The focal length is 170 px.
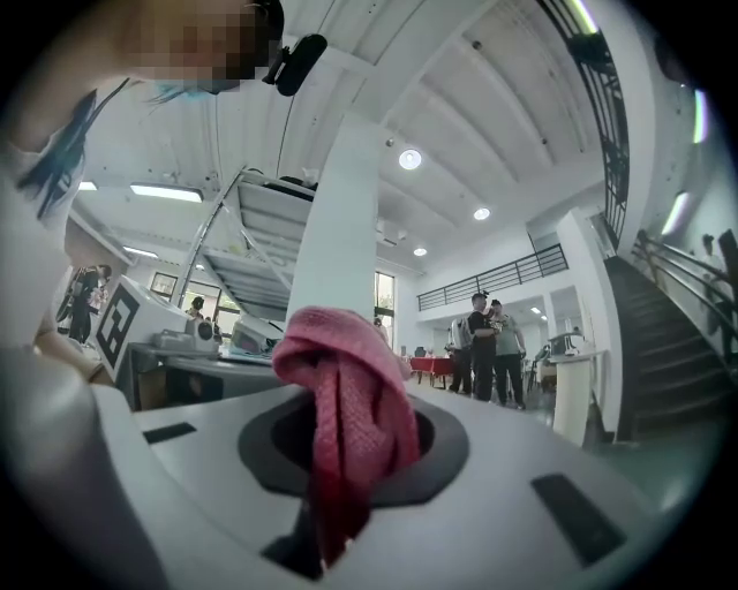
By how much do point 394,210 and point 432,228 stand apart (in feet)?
6.12

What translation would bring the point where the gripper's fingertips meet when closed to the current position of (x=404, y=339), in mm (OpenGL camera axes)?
(1566, -1786, -6667)

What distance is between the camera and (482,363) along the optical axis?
185.7 cm

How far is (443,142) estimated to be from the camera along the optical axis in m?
3.56

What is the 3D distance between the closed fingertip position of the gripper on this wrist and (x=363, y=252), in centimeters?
56.6

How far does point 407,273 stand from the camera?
26.466 ft

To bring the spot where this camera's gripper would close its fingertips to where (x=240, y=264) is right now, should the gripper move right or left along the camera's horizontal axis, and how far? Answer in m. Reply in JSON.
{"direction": "left", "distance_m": 0.560}

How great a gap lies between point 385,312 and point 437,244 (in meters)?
3.89

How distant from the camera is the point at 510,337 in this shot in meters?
2.09

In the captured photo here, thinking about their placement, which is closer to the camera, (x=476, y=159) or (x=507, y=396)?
(x=507, y=396)

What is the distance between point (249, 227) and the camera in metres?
1.05

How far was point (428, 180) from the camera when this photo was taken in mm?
4689

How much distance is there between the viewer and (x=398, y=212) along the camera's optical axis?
5967 mm

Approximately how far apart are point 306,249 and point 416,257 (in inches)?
316.71

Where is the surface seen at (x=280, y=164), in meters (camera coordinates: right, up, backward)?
(-0.893, 1.372, -1.490)

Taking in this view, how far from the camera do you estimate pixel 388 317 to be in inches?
278.74

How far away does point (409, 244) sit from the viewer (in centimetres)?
728.6

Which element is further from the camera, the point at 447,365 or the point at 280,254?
the point at 447,365

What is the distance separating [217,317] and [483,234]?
979.0 cm

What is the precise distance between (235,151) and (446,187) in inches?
224.20

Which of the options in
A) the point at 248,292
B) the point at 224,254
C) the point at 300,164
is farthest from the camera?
the point at 300,164

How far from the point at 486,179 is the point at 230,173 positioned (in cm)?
657.6

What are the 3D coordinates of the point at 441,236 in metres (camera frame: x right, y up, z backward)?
(3.274, 2.458, -6.989)

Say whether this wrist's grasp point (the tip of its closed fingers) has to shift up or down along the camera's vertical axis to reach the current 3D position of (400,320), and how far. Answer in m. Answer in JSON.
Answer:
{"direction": "down", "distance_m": 1.075}

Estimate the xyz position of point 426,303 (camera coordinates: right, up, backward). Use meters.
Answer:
(2.632, -0.436, -7.303)

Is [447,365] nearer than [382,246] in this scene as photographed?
Yes

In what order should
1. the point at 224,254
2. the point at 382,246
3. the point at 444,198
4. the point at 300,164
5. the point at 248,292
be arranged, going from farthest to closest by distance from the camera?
1. the point at 382,246
2. the point at 444,198
3. the point at 300,164
4. the point at 248,292
5. the point at 224,254
